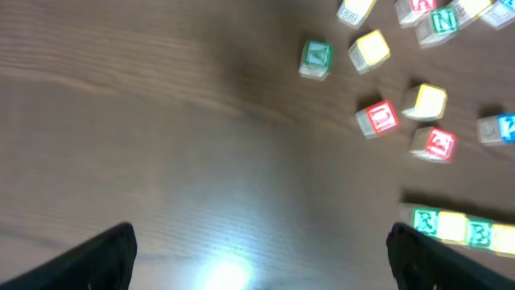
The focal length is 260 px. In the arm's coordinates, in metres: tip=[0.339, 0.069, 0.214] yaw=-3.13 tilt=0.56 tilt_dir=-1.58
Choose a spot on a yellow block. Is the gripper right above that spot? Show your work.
Yellow block: at (372, 45)
Where the gripper would land: (256, 193)
Error right in the image ≈ 0.131 m
Error up in the image ≈ 0.170 m
Image right, in the arm's axes = (cos(yaw), sin(yaw)) = (cos(-3.13), sin(-3.13)) = (-1.000, -0.012)
Image up, in the arm's axes = (-sin(yaw), cos(yaw)) = (0.012, -1.000)
Move = error right × image right + error up × image up = 0.131 × (-1.000, -0.012) + 0.170 × (0.012, -1.000) = (-0.129, -0.172) m
Goal = tip + move = (0.339, 0.069) + (-0.129, -0.172) = (0.210, -0.103) m
Distance to move = √((-0.129)² + (-0.172)²) = 0.215 m
Lined up (within 0.02 m)? 0.215 ≥ 0.02, so no
